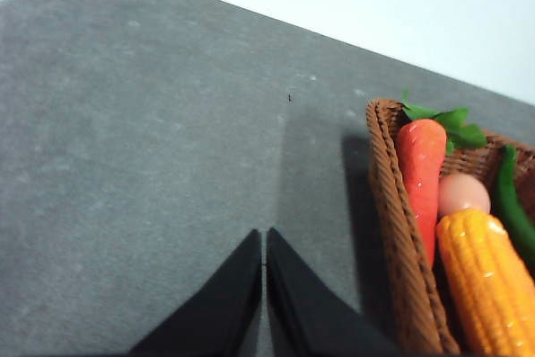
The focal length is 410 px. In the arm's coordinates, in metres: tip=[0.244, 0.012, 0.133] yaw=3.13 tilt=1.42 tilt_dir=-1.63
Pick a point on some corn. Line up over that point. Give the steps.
Corn: at (491, 286)
Where the gripper would land: below the image
Error right in the image ≈ 0.156 m
Error up in the image ≈ 0.074 m
Image right, in the arm's axes = (cos(yaw), sin(yaw)) = (cos(3.13), sin(3.13)) = (-1.000, 0.012)
Image up, in the arm's axes = (-sin(yaw), cos(yaw)) = (-0.012, -1.000)
Move = error right * image right + error up * image up = 0.156 * (-1.000, 0.012) + 0.074 * (-0.012, -1.000) = (-0.157, -0.072) m
Target = tip + move = (0.244, 0.012) + (-0.157, -0.072) = (0.087, -0.060) m
Distance to move = sqrt((-0.157)^2 + (-0.072)^2) = 0.173 m
Lined up before moving (within 0.02 m)? 0.173 >= 0.02, so no
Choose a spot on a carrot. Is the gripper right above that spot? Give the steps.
Carrot: at (421, 182)
Where the gripper would land: below the image
Error right in the image ≈ 0.145 m
Error up in the image ≈ 0.169 m
Image right, in the arm's axes = (cos(yaw), sin(yaw)) = (cos(3.13), sin(3.13)) = (-1.000, 0.012)
Image up, in the arm's axes = (-sin(yaw), cos(yaw)) = (-0.012, -1.000)
Move = error right * image right + error up * image up = 0.145 * (-1.000, 0.012) + 0.169 * (-0.012, -1.000) = (-0.147, -0.167) m
Target = tip + move = (0.244, 0.012) + (-0.147, -0.167) = (0.097, -0.155) m
Distance to move = sqrt((-0.147)^2 + (-0.167)^2) = 0.222 m
Lined up (within 0.02 m)? 0.222 >= 0.02, so no
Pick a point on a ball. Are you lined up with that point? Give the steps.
Ball: at (463, 193)
Where the gripper would land: below the image
Error right in the image ≈ 0.181 m
Error up in the image ≈ 0.168 m
Image right, in the arm's axes = (cos(yaw), sin(yaw)) = (cos(3.13), sin(3.13)) = (-1.000, 0.012)
Image up, in the arm's axes = (-sin(yaw), cos(yaw)) = (-0.012, -1.000)
Move = error right * image right + error up * image up = 0.181 * (-1.000, 0.012) + 0.168 * (-0.012, -1.000) = (-0.183, -0.166) m
Target = tip + move = (0.244, 0.012) + (-0.183, -0.166) = (0.061, -0.154) m
Distance to move = sqrt((-0.183)^2 + (-0.166)^2) = 0.247 m
Lined up (within 0.02 m)? 0.247 >= 0.02, so no
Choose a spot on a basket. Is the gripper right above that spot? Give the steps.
Basket: at (401, 259)
Where the gripper would land: below the image
Error right in the image ≈ 0.095 m
Error up in the image ≈ 0.071 m
Image right, in the arm's axes = (cos(yaw), sin(yaw)) = (cos(3.13), sin(3.13)) = (-1.000, 0.012)
Image up, in the arm's axes = (-sin(yaw), cos(yaw)) = (-0.012, -1.000)
Move = error right * image right + error up * image up = 0.095 * (-1.000, 0.012) + 0.071 * (-0.012, -1.000) = (-0.096, -0.070) m
Target = tip + move = (0.244, 0.012) + (-0.096, -0.070) = (0.148, -0.058) m
Distance to move = sqrt((-0.096)^2 + (-0.070)^2) = 0.119 m
Lined up (within 0.02 m)? 0.119 >= 0.02, so no
